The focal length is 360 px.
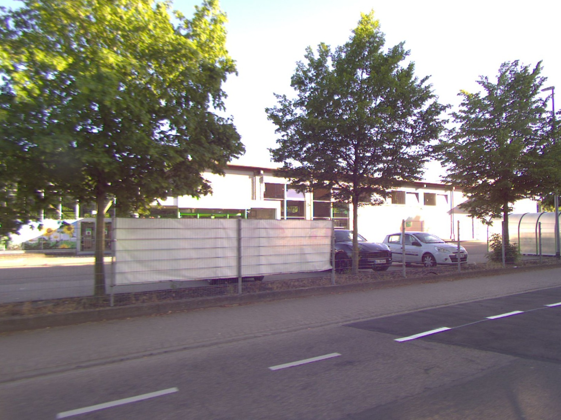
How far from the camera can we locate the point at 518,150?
12510 mm

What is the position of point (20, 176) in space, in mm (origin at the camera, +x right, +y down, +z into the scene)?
(-4562, -563, 6595)

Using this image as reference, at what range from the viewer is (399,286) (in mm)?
9243

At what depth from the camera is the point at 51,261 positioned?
59.0 feet

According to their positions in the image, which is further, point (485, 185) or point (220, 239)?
point (485, 185)

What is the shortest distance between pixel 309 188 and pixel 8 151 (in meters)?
7.17

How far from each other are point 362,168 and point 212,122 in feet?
16.9

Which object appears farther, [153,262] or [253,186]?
[253,186]

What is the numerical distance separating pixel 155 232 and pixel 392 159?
20.4 ft

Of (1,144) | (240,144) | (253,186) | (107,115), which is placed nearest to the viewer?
(1,144)

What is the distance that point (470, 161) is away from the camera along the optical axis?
41.0 ft

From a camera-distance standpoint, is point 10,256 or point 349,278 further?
point 10,256

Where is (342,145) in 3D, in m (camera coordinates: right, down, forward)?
(2.06, -2.06, 11.84)

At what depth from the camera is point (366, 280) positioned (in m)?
9.34

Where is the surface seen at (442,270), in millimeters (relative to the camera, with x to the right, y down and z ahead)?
(5120, 1826, 11034)

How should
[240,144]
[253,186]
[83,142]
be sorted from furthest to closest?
1. [253,186]
2. [240,144]
3. [83,142]

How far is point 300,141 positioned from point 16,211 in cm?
671

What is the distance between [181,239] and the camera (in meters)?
7.45

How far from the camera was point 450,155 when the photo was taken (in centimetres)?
1430

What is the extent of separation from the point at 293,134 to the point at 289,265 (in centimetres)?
385

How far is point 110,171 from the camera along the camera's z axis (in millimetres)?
6407

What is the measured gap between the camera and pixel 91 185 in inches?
341

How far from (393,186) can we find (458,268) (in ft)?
10.8
